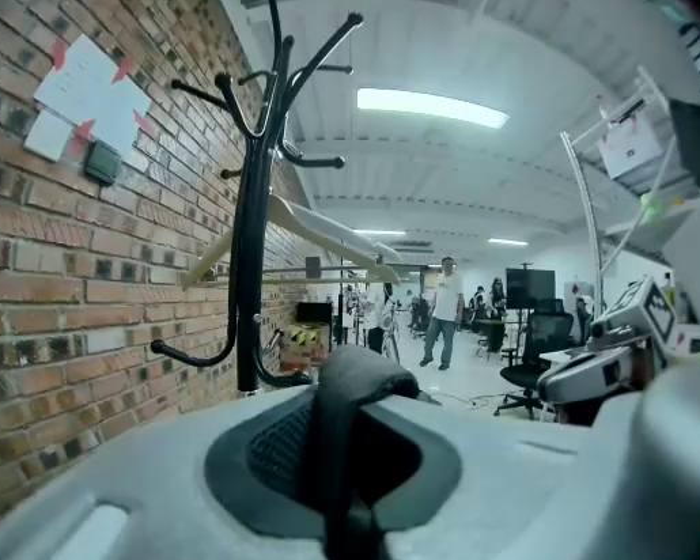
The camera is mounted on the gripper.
- the spot at pixel (371, 114) z distance from camera: 6 feet
- the spot at pixel (439, 212) z distance from camera: 12 feet
- the spot at pixel (362, 174) z distance from camera: 9 feet
- the spot at pixel (458, 204) z distance from camera: 12 feet
